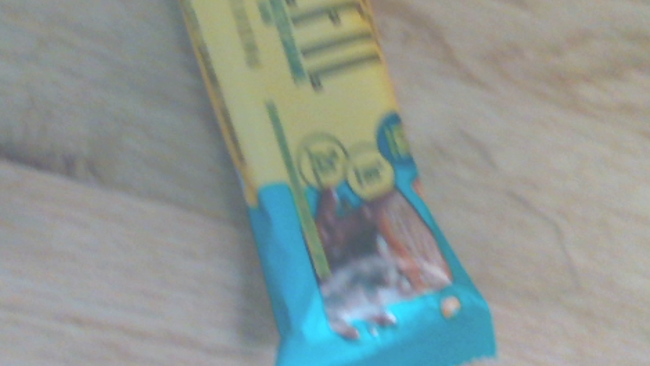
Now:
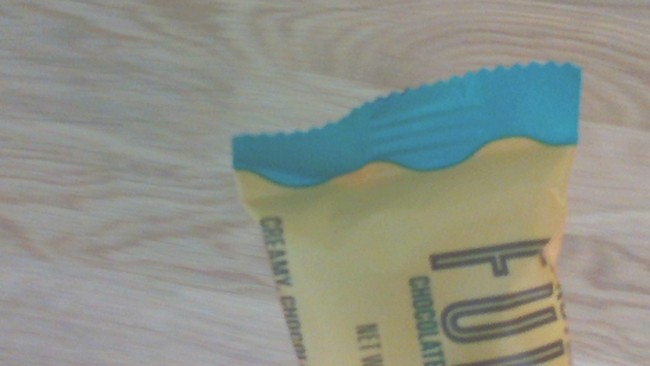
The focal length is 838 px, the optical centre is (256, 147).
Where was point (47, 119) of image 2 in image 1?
out of view
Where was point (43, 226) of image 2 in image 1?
[463, 20]
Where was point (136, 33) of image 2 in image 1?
out of view
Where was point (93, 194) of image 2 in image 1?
out of view
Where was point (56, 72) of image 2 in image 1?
out of view
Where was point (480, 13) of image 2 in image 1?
out of view
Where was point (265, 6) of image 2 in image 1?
out of view
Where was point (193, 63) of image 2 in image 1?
out of view
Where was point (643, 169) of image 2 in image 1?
out of view
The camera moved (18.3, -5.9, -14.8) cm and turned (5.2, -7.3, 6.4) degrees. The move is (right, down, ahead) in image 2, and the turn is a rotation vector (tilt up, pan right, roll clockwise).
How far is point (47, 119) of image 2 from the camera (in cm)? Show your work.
In image 1: out of view, so can't triangulate
Estimated depth ~ 38.1 cm
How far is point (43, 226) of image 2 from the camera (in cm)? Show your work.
In image 1: (463, 20)
Lens distortion: small
Corrected for the turn = (463, 20) rotated by (-5.2, 7.3, -6.4) degrees = (566, 65)
Disparity in x = 566 - 43 = 523 px
Pixels from centre = 566 - 256 = 310 px
Depth = (focal length * move right - pixels from centre * move ahead) / disparity = (838 * 18.3 - 310 * (-14.8)) / 523 = (15335.4 - (-4588)) / 523 = 19923.4 / 523 = 38.1 cm
